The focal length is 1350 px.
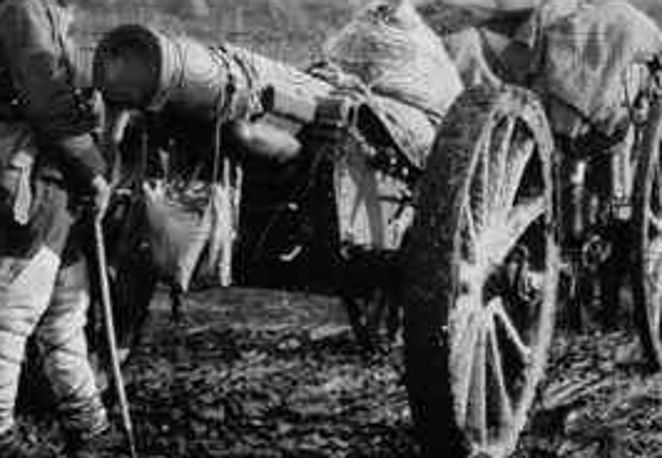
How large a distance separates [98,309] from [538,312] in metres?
1.84

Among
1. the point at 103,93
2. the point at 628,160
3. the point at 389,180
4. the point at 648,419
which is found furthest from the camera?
the point at 628,160

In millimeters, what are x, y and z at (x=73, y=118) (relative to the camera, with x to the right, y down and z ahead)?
(-845, -363, 4404)

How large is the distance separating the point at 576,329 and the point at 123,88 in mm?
4774

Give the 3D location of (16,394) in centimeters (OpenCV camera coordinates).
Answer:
(-111, 58, 479)

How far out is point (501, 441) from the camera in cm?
488

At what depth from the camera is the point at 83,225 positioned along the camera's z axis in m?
4.87

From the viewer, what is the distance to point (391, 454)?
192 inches

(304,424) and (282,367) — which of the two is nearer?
(304,424)

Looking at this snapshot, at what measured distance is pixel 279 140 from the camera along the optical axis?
4.72 metres

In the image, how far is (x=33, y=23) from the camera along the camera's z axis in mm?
4368

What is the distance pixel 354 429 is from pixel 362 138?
3.87ft

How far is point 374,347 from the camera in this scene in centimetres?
679

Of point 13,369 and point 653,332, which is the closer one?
point 13,369

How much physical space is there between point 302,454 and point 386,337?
2.56m

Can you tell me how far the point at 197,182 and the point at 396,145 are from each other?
78 cm

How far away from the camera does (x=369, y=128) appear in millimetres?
4980

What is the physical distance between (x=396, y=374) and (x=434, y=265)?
228cm

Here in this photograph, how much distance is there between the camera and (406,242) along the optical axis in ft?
16.6

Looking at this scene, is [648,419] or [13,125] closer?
[13,125]

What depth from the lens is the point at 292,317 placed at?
854 cm

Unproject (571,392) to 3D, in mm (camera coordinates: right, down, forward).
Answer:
(1136, 768, 6455)

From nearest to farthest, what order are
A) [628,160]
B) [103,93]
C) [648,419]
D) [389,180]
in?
1. [103,93]
2. [389,180]
3. [648,419]
4. [628,160]
